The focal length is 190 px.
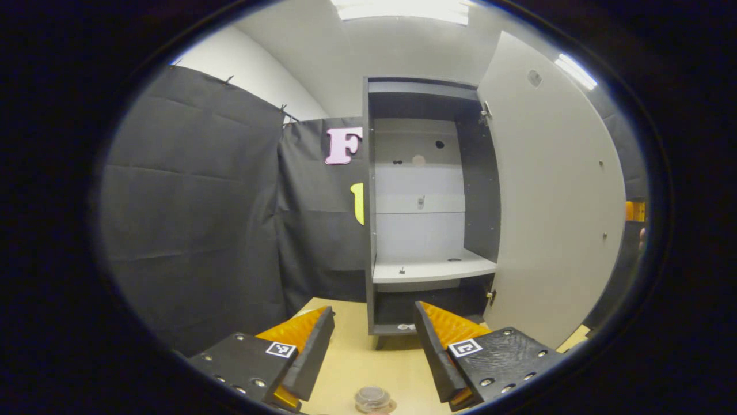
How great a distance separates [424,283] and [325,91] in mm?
2929

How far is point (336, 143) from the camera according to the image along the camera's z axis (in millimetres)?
1175

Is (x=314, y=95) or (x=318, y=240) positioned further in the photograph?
(x=314, y=95)

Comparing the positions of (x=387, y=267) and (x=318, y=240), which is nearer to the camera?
(x=387, y=267)

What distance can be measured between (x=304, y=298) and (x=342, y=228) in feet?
1.949

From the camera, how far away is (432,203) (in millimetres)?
692

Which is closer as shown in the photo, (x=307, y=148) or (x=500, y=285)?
(x=500, y=285)

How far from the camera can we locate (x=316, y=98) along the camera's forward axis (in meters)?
2.332

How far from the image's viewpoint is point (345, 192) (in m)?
1.100

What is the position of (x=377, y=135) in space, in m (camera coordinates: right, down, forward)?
(0.039, -0.351, 0.710)

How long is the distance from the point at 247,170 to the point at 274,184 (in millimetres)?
218

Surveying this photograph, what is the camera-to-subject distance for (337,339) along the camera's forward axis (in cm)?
52.1

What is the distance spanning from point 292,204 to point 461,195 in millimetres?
912

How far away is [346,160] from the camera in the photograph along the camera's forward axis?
1158mm

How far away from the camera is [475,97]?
0.420 metres

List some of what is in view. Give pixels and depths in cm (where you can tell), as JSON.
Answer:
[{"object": "clear bottle", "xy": [372, 396]}, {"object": "dark cabinet", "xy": [426, 98], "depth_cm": 47.7}]

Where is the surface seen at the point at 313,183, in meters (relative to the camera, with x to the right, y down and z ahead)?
(-0.335, -0.184, 1.085)

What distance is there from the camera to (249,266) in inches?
31.43
